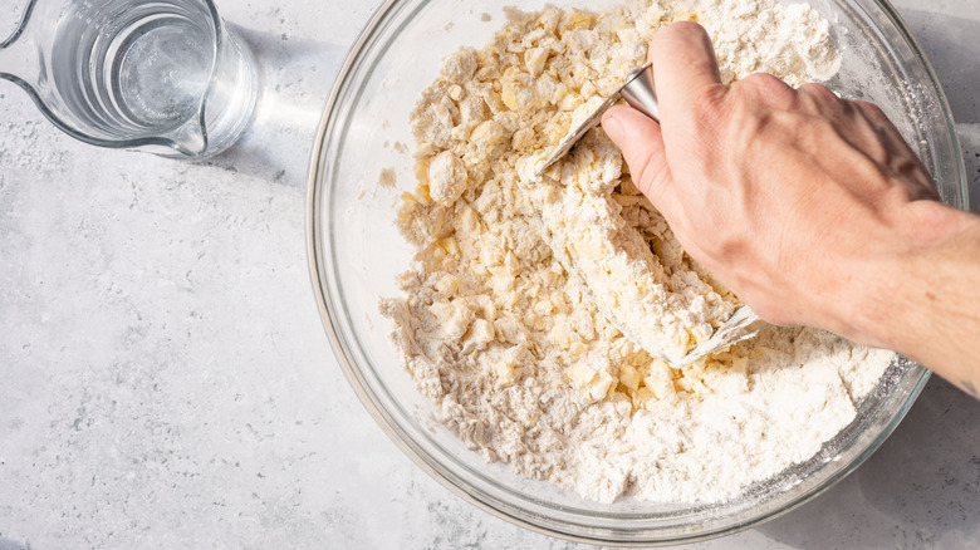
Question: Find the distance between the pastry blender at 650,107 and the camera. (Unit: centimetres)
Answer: 33.4

